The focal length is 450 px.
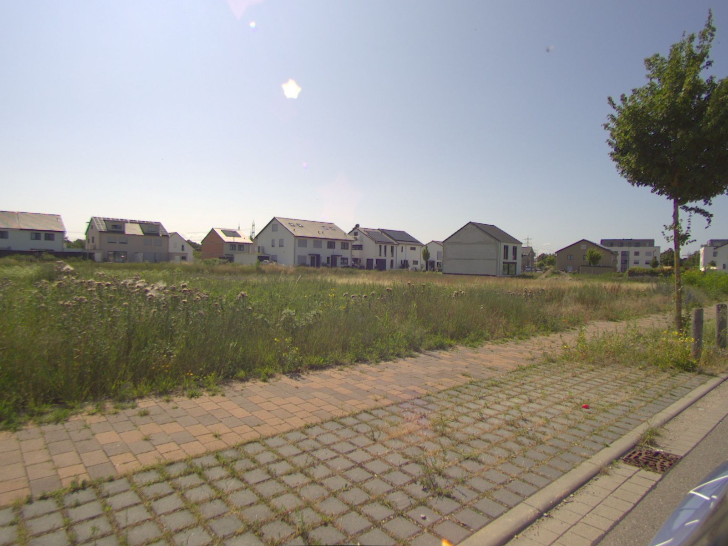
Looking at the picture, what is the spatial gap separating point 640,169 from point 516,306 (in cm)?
365

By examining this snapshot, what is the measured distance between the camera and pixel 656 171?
8911mm

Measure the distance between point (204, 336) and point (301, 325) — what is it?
157cm

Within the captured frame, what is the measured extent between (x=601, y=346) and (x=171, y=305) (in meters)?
7.21

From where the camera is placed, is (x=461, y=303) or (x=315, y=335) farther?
(x=461, y=303)

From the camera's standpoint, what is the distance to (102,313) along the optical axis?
4979 mm

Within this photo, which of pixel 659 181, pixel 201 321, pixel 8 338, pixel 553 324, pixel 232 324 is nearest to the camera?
pixel 8 338

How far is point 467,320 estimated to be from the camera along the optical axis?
8.90 metres

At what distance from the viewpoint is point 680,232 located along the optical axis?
880cm

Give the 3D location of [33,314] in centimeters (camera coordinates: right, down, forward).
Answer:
(-360, 43, 475)

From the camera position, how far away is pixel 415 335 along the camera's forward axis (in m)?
7.74

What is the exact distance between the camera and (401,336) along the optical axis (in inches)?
290

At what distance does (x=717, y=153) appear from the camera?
26.9 feet

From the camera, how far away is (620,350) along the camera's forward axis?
760cm

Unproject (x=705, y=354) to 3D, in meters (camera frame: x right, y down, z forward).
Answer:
(5.53, 1.27, 7.64)

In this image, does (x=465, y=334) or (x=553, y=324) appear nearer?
(x=465, y=334)

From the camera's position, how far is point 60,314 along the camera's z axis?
4.64m

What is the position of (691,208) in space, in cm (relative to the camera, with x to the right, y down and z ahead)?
(604, -115, 866)

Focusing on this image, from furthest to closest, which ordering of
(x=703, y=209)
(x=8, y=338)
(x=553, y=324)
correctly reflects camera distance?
(x=553, y=324), (x=703, y=209), (x=8, y=338)

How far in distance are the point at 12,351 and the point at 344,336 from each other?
159 inches

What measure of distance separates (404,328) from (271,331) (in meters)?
2.52

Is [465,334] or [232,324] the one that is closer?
[232,324]

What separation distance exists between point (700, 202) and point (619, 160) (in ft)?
5.14
